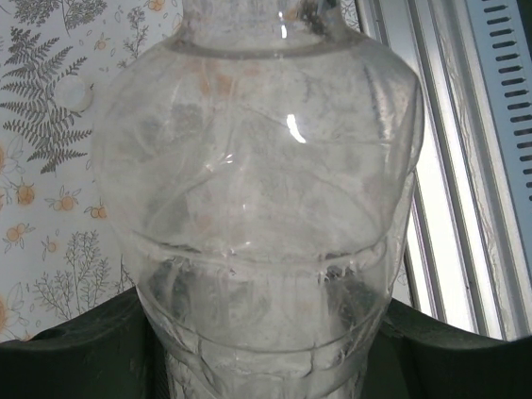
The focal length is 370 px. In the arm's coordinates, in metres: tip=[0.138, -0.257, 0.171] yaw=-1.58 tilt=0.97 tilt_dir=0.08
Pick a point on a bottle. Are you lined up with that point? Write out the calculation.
Bottle: at (217, 115)
Going straight down, the gripper lands at: (284, 260)
Error right in the picture ~ -0.060 m
Error up in the picture ~ 0.128 m
Picture right, in the arm's axes = (cos(yaw), sin(yaw)) = (cos(-1.58), sin(-1.58)) = (-0.009, -1.000)
Picture up, in the arm's axes = (-sin(yaw), cos(yaw)) = (1.000, -0.009)
Move = error right * picture right + error up * picture up = -0.060 * (-0.009, -1.000) + 0.128 * (1.000, -0.009) = (0.129, 0.059) m
New position = tip + move = (0.138, -0.257) + (0.129, 0.059) = (0.267, -0.198) m
Length of the move = sqrt(0.129**2 + 0.059**2) = 0.142 m
Lined up (within 0.02 m)? 0.142 >= 0.02, so no
